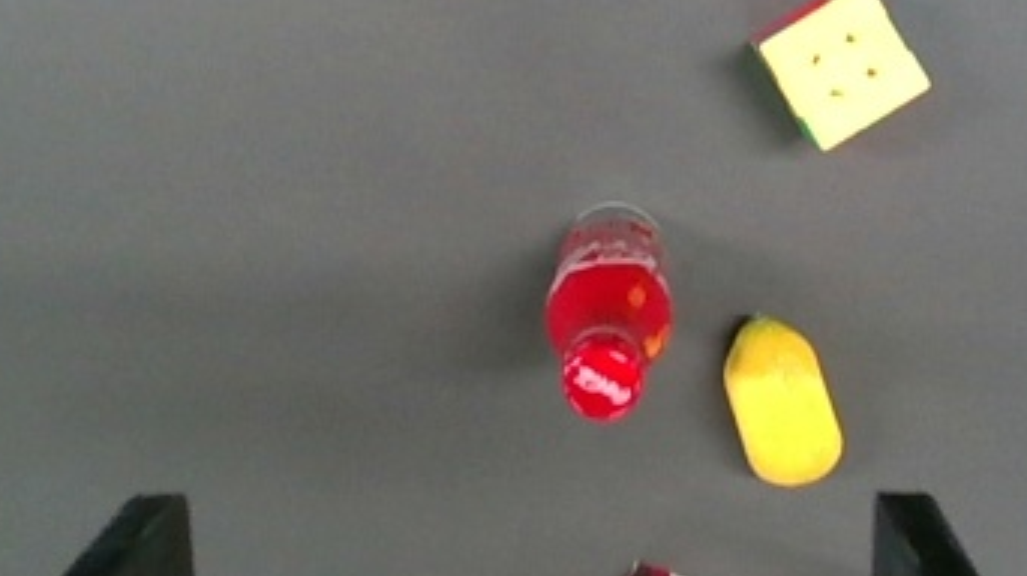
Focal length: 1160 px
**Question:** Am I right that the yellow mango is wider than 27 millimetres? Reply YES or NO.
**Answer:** YES

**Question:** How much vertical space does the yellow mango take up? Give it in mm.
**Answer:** 48 millimetres

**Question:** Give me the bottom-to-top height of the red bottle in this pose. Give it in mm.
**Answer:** 185 millimetres

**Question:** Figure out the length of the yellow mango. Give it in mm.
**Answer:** 80 millimetres

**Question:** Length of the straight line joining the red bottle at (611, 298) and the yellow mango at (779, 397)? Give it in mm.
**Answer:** 136 millimetres

